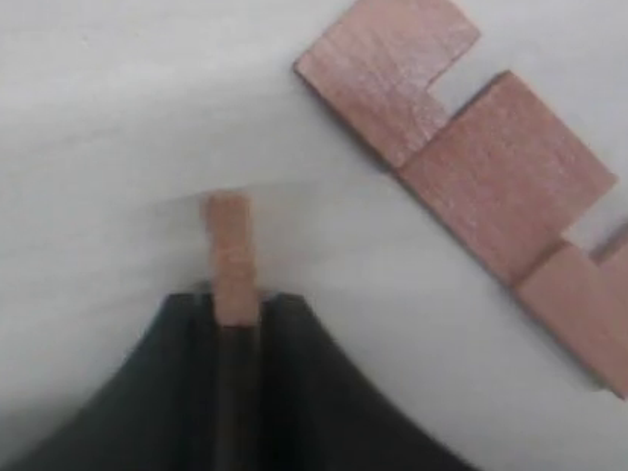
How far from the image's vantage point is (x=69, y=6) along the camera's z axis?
125mm

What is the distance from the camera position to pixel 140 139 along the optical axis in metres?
0.127

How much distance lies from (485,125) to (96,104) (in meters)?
0.066

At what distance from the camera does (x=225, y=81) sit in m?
0.127

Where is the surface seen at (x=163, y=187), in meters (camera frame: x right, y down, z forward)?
(-0.026, -0.008, 0.128)

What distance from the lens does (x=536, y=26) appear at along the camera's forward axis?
0.126 m

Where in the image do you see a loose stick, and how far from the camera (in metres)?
(234, 262), 0.114 metres

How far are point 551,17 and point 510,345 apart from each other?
2.16 inches

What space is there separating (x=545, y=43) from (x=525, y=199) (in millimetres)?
26

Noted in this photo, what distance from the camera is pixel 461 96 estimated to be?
0.128m

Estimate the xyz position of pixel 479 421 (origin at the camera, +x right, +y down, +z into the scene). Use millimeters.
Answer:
(27, 31, 131)

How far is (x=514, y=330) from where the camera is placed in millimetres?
130

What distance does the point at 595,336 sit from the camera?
0.127 m

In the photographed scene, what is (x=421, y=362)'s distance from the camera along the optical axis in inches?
5.14

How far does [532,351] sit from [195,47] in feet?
0.251
